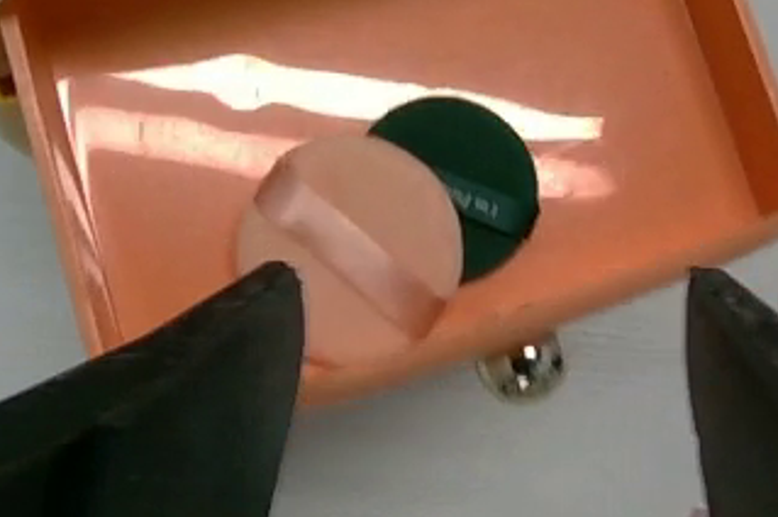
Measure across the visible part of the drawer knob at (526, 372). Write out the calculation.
Actual size: about 2.0 cm
Opposite edges: (488, 387), (564, 359)
Size in the image = sqrt((564 - 488)^2 + (387 - 359)^2) = 81 px
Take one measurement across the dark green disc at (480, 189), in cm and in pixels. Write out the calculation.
Actual size: about 4.8 cm
Opposite edges: (424, 98), (516, 248)
Size in the image = sqrt((516 - 424)^2 + (248 - 98)^2) = 176 px
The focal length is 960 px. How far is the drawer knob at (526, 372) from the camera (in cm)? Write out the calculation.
Depth = focal length * actual size / size in the image = 960 * 2.0 / 81 = 23.7 cm
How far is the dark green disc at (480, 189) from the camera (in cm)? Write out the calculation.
Depth = focal length * actual size / size in the image = 960 * 4.8 / 176 = 26.2 cm
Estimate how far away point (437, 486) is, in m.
0.42
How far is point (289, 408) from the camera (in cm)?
14.1
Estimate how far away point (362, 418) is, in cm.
41.7
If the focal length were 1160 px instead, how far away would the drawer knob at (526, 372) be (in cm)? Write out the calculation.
Depth = focal length * actual size / size in the image = 1160 * 2.0 / 81 = 28.6 cm
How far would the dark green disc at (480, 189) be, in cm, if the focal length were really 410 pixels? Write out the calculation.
Depth = focal length * actual size / size in the image = 410 * 4.8 / 176 = 11.2 cm
